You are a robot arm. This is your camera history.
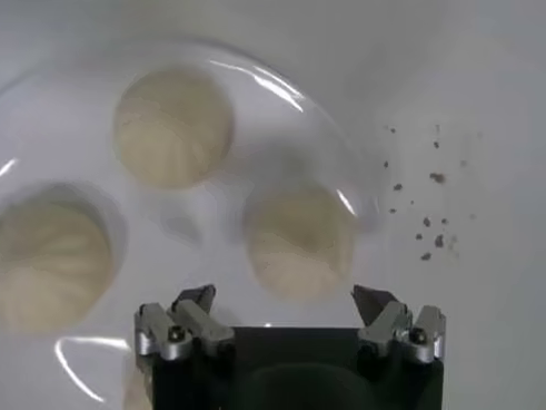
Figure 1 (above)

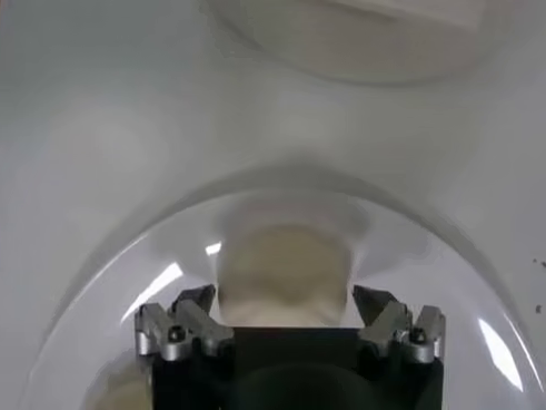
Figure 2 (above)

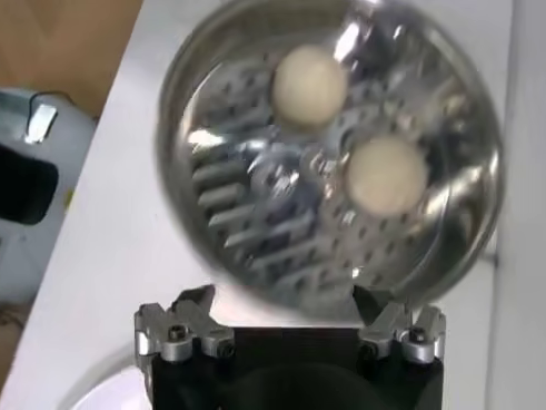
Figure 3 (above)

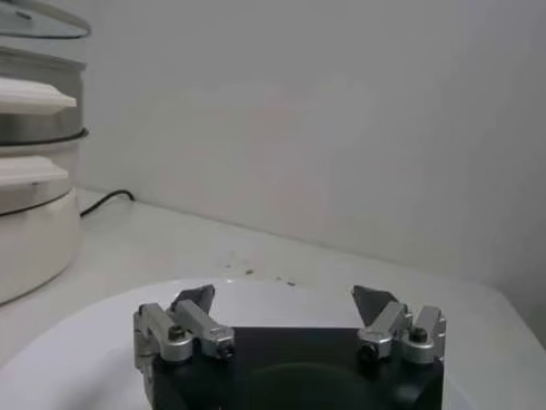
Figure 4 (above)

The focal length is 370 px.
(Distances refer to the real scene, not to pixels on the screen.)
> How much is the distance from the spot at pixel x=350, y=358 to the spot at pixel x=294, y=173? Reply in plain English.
The spot at pixel x=350, y=358 and the spot at pixel x=294, y=173 are 0.447 metres apart.
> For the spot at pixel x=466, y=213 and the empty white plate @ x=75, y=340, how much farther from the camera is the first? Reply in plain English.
Seen from the camera, the spot at pixel x=466, y=213 lies further off than the empty white plate @ x=75, y=340 by about 0.255 metres.
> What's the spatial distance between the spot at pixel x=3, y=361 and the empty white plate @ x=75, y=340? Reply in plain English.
Going straight from the spot at pixel x=3, y=361 to the empty white plate @ x=75, y=340 covers 0.057 metres.
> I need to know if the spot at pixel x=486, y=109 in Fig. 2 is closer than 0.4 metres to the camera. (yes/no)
Yes
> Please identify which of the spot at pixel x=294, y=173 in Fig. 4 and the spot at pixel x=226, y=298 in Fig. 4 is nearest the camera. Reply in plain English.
Of the spot at pixel x=226, y=298 in Fig. 4 and the spot at pixel x=294, y=173 in Fig. 4, the one nearer the lens is the spot at pixel x=226, y=298 in Fig. 4.
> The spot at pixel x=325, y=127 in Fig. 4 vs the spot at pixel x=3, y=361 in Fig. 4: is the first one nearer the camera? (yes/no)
No
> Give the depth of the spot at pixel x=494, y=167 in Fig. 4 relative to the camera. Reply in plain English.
Relative to the camera, the spot at pixel x=494, y=167 in Fig. 4 sits at a depth of 0.498 metres.
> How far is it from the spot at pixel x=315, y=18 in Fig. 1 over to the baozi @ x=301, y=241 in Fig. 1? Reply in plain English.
The spot at pixel x=315, y=18 in Fig. 1 and the baozi @ x=301, y=241 in Fig. 1 are 0.185 metres apart.
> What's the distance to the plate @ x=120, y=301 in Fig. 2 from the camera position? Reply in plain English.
The camera sees the plate @ x=120, y=301 in Fig. 2 at a depth of 0.231 metres.
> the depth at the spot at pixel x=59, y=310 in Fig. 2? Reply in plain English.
As far as I can tell, the spot at pixel x=59, y=310 in Fig. 2 is 0.239 metres from the camera.
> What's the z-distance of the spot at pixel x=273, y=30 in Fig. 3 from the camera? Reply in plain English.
The spot at pixel x=273, y=30 in Fig. 3 sits 0.362 metres from the camera.
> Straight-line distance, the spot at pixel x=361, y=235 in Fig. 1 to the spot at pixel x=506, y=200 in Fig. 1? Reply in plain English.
The real-world distance between the spot at pixel x=361, y=235 in Fig. 1 and the spot at pixel x=506, y=200 in Fig. 1 is approximately 0.146 metres.
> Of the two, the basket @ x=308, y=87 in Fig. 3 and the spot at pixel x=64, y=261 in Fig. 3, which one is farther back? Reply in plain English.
Of the basket @ x=308, y=87 in Fig. 3 and the spot at pixel x=64, y=261 in Fig. 3, the one with the larger depth is the spot at pixel x=64, y=261 in Fig. 3.
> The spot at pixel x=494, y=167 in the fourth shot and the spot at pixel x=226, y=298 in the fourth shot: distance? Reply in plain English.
A straight line from the spot at pixel x=494, y=167 in the fourth shot to the spot at pixel x=226, y=298 in the fourth shot would be 0.400 metres long.
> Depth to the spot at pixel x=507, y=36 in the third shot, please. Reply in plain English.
The spot at pixel x=507, y=36 in the third shot lies at roughly 0.623 metres from the camera.
